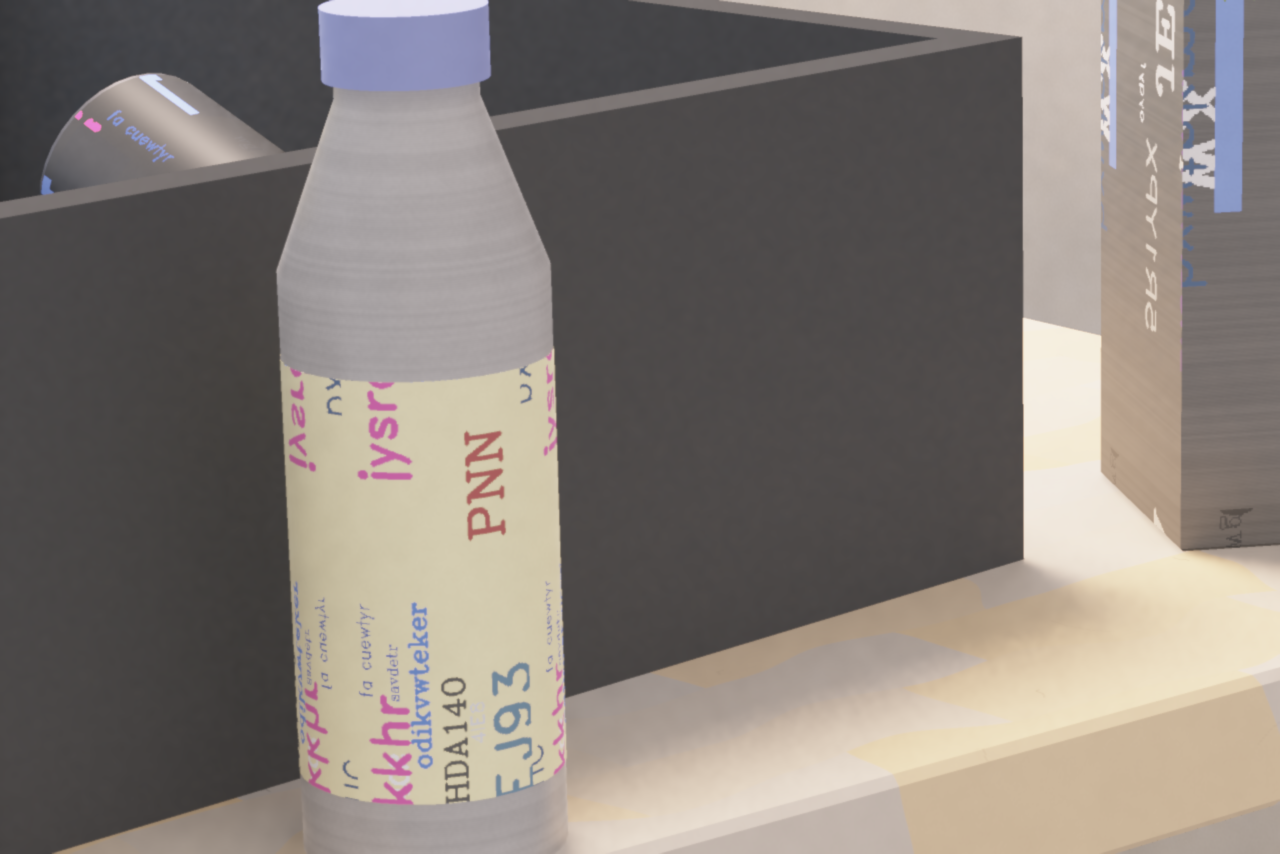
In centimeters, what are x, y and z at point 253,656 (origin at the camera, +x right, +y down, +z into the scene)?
(-7.4, 4.4, 78.9)

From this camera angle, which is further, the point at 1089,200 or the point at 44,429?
the point at 1089,200

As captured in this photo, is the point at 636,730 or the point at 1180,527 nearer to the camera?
the point at 636,730

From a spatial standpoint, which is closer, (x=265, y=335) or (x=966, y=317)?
(x=265, y=335)

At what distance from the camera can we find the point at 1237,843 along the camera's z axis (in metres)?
1.281

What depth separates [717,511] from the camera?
2.852 feet

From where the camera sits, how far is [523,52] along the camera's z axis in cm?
101.6

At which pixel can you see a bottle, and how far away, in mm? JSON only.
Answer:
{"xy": [421, 456], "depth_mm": 723}

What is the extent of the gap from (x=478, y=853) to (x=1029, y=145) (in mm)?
607

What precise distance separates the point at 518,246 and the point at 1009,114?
0.215 meters

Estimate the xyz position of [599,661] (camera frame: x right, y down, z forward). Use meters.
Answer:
(-0.008, 0.048, 0.852)

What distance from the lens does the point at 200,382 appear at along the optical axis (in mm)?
769

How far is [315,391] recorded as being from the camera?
28.64 inches

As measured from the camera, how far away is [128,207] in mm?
752

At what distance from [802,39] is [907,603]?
0.440 feet

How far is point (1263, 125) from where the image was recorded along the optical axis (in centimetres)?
92.1

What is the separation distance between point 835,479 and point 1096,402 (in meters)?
0.209

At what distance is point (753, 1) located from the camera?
1407 millimetres
